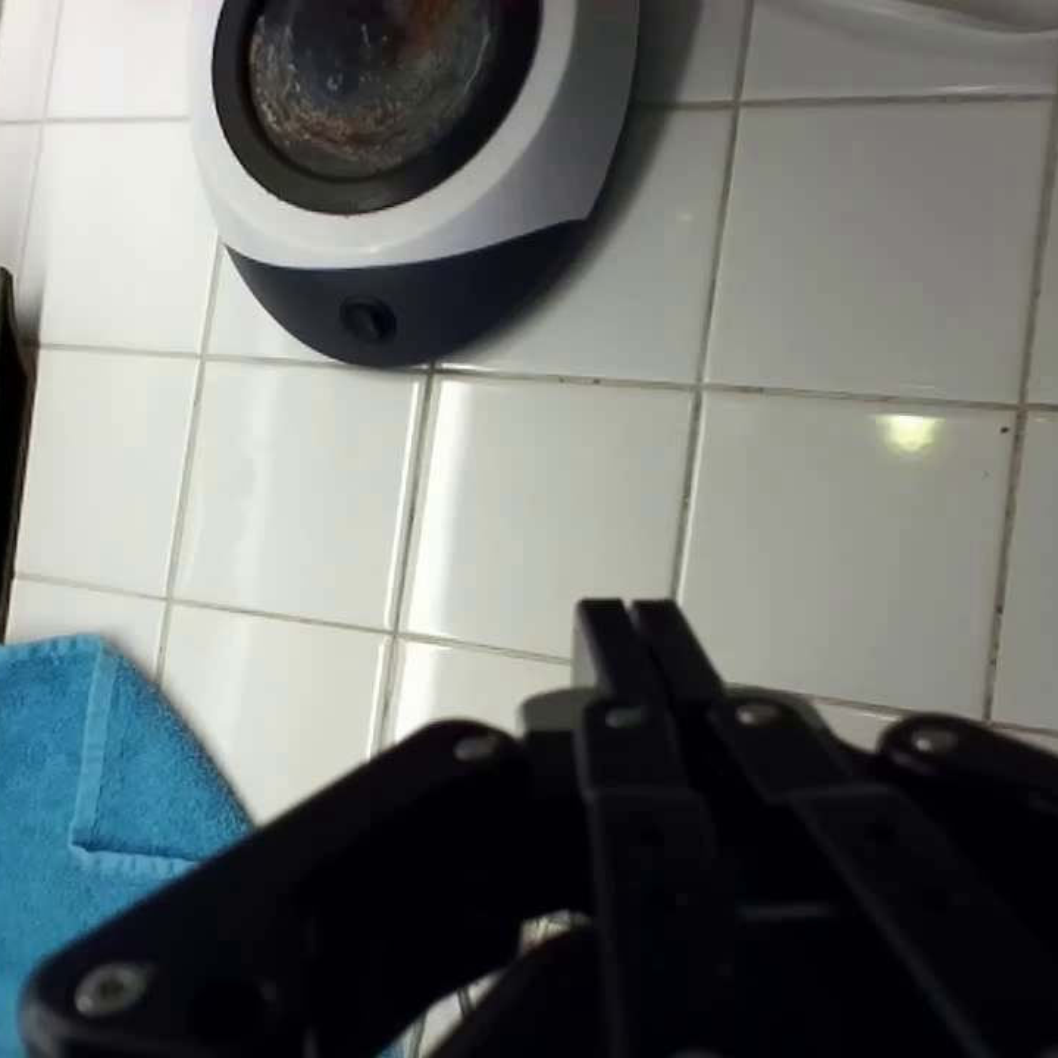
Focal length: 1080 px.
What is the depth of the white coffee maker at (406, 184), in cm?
43.7
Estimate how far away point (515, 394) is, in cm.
44.3
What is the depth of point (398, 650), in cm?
45.1
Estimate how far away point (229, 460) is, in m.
0.487
